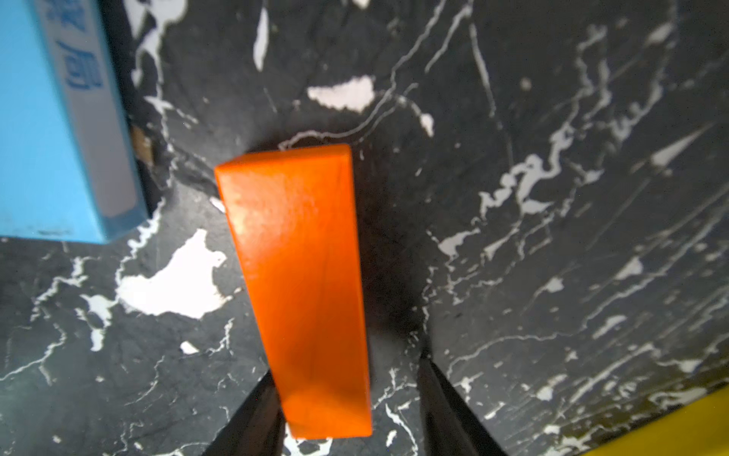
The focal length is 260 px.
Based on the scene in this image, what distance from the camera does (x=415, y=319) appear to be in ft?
0.278

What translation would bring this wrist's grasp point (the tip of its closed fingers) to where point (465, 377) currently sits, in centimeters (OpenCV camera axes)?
(4.1, 0.0, 0.0)

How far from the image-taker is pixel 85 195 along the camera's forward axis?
0.175 feet

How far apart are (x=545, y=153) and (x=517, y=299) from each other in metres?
0.042

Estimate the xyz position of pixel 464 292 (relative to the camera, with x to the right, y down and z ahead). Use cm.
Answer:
(3.5, 1.8, 8.0)

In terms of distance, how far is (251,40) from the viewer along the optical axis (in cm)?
5.4

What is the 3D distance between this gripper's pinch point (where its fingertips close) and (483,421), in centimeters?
5.9

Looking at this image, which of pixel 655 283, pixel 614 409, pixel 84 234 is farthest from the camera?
pixel 614 409

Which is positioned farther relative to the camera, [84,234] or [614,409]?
[614,409]

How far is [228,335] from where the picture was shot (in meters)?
0.089

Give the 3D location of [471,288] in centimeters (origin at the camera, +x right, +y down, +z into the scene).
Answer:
(3.7, 1.7, 7.9)

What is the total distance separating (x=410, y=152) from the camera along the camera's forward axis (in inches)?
2.49

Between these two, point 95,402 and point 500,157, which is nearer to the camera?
point 500,157

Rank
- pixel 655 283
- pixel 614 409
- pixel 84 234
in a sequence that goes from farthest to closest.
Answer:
pixel 614 409, pixel 655 283, pixel 84 234

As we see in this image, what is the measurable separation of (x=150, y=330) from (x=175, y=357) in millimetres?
13

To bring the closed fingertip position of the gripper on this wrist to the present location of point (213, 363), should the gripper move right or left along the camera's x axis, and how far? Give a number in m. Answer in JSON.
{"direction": "left", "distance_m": 0.052}

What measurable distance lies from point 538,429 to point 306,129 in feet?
0.466

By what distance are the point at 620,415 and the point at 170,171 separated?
180mm

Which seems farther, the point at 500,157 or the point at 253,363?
the point at 253,363

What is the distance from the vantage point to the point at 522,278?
0.255 ft

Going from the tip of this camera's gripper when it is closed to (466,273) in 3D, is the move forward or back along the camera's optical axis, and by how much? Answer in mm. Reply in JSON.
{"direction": "back", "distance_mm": 18}

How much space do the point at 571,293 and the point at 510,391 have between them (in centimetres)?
4.4

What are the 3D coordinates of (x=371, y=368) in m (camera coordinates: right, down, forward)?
(0.007, 0.047, 0.094)

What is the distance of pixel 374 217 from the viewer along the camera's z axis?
70mm

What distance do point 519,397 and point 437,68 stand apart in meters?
0.113

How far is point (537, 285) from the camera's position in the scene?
0.079 metres

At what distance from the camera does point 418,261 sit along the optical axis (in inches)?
2.98
